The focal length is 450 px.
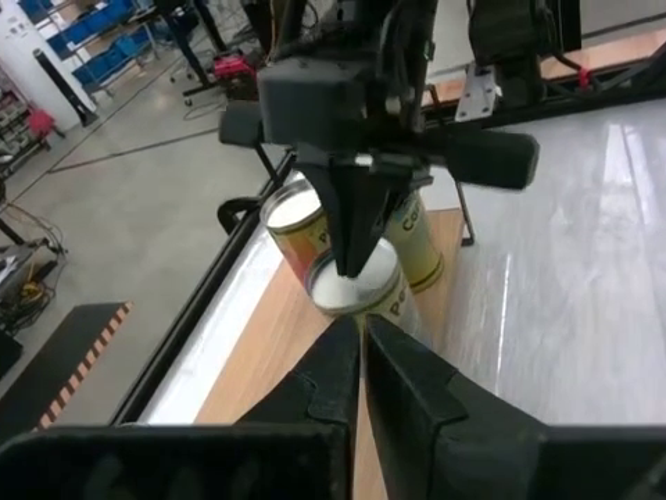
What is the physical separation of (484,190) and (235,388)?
13.95 inches

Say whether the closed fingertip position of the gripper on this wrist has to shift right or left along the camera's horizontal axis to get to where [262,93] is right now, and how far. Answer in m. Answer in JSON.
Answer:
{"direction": "left", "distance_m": 0.039}

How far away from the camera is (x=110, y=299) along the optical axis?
2423 millimetres

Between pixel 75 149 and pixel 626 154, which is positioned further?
pixel 75 149

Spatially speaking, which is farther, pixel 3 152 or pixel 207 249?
pixel 3 152

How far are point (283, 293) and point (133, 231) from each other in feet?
9.191

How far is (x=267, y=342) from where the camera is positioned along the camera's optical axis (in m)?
0.425

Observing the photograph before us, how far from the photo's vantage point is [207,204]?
280.4cm

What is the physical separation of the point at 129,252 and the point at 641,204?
2798mm

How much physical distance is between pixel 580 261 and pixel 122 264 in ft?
8.876

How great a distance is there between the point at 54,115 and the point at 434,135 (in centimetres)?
627.8

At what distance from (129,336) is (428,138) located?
2178 millimetres

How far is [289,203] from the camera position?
0.407 meters

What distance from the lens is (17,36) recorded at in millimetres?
4836

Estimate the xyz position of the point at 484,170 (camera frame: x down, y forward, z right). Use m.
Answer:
(-0.038, 0.218, 0.073)

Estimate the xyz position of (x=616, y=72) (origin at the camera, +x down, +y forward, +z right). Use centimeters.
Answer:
(-22.8, 58.7, 36.5)

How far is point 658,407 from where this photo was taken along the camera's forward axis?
0.305m

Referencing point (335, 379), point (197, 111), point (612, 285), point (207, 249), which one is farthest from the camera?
point (197, 111)

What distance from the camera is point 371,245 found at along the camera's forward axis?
282 millimetres

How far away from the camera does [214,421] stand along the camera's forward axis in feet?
1.247

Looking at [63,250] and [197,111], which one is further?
[197,111]

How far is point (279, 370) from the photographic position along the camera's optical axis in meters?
0.394

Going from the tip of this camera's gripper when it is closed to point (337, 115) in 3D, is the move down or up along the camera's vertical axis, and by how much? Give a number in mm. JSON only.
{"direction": "up", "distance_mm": 77}

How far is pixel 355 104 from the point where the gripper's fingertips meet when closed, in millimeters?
115

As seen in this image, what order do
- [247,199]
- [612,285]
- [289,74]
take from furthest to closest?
1. [247,199]
2. [612,285]
3. [289,74]

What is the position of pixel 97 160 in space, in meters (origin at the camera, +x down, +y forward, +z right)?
(-0.894, 4.399, -2.351)

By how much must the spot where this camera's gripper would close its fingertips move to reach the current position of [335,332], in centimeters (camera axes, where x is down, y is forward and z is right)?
(-0.3, -1.7, -0.6)
